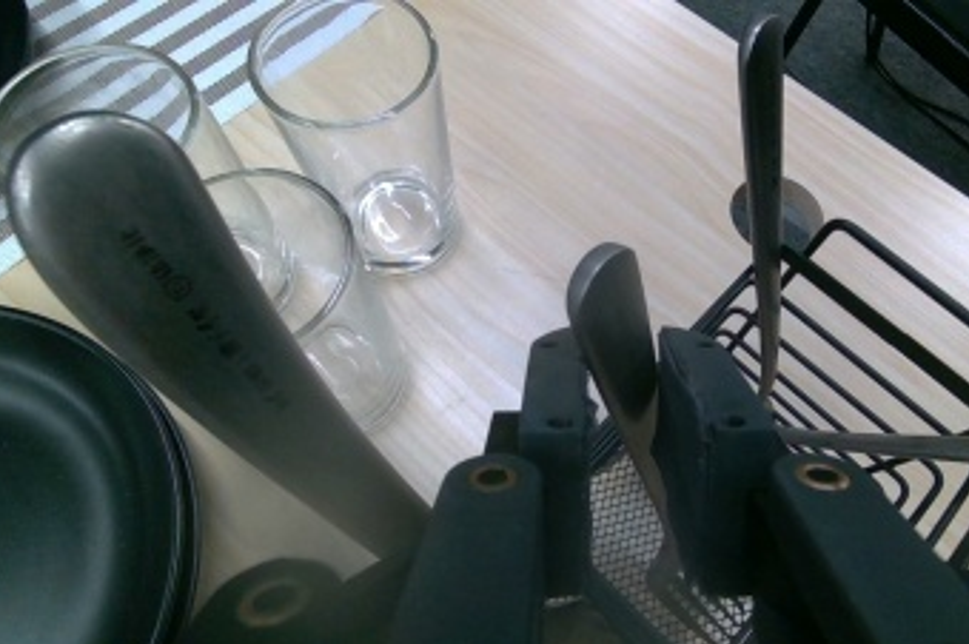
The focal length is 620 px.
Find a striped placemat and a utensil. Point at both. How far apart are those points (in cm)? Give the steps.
Striped placemat: at (198, 29), depth ≈ 34.7 cm
Utensil: at (126, 243), depth ≈ 6.5 cm
Offset in the image plane ≈ 23.2 cm
Depth offset = 34.7 - 6.5 = 28.2 cm
Distance = √(offset in the image plane² + depth offset²) = √(23.2² + 28.2²) = 36.5 cm
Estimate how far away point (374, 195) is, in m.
0.235
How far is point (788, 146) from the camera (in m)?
0.343
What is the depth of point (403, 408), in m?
0.274
